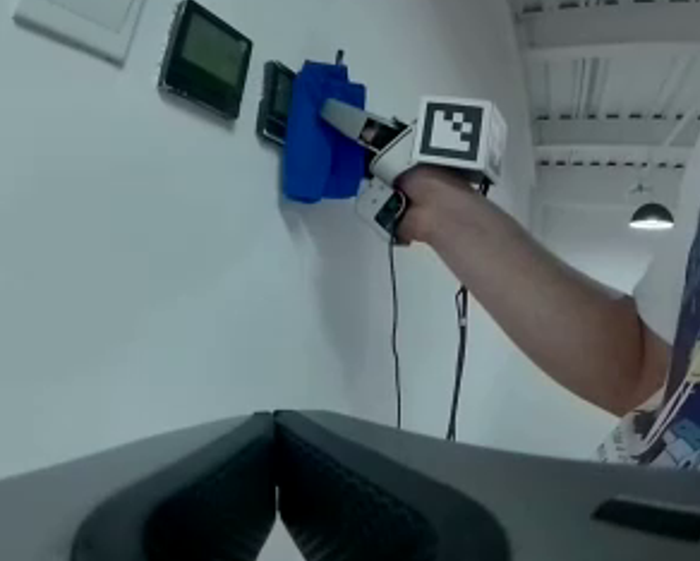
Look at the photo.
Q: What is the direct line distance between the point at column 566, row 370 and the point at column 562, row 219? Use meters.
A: 3.560
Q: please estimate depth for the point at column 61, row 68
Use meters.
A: 0.166
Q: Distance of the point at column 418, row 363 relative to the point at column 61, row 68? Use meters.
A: 0.816
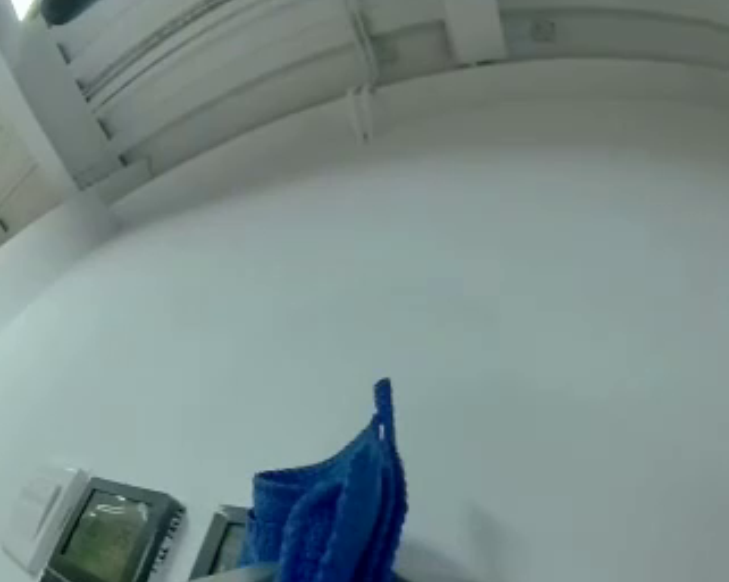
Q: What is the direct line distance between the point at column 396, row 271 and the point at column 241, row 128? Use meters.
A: 1.433
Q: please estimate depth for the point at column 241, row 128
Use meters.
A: 1.427
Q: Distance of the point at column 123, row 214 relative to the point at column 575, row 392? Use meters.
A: 1.680
